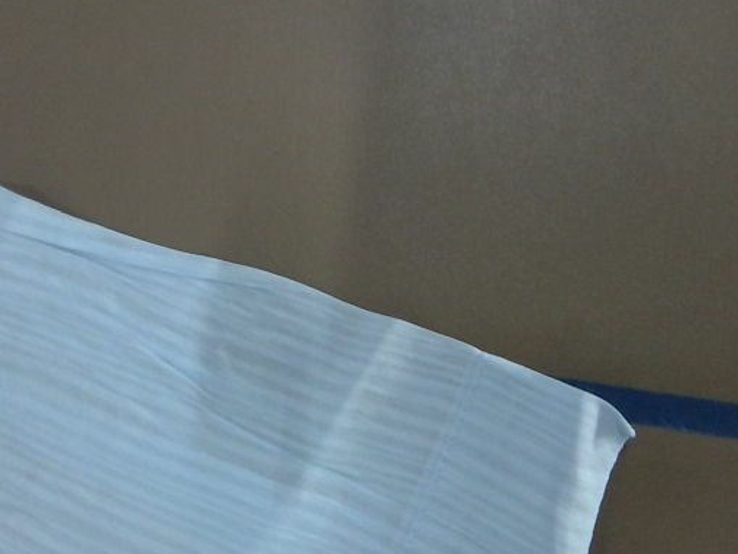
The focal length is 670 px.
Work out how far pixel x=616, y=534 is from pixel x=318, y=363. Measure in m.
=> About 0.099 m apart.
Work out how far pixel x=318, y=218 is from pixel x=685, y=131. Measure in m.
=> About 0.115 m apart.
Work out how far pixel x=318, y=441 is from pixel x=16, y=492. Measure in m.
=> About 0.094 m apart.
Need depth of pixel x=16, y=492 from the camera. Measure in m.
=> 0.211 m from the camera.
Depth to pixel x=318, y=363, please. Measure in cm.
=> Pixel x=318, y=363 sits about 20.3 cm away.
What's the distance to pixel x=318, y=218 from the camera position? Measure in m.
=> Close to 0.208 m.
